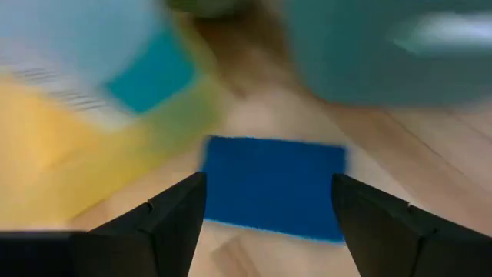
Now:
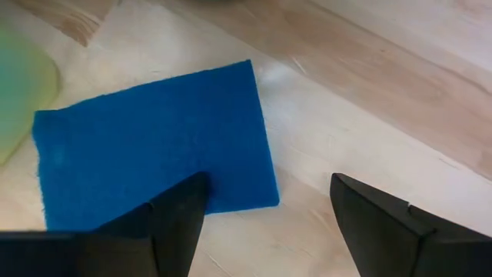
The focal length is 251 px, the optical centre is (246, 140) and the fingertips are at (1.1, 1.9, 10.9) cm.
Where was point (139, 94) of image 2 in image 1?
[273, 142]
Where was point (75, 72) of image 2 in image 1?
[232, 117]
